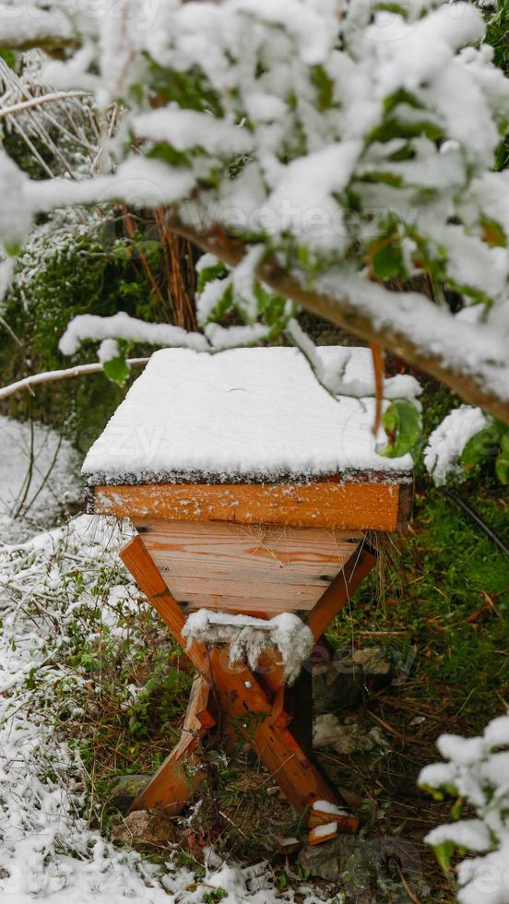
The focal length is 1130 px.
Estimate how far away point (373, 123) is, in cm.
143.5
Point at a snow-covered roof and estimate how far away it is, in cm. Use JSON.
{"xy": [241, 422], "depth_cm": 238.8}
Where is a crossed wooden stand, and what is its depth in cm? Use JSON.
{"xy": [267, 590], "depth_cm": 243.4}
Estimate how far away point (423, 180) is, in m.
1.447
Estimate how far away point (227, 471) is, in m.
2.227
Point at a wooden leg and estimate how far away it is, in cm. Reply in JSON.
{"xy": [239, 695], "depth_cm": 260.5}
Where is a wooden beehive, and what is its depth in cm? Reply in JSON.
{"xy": [246, 532], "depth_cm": 237.3}
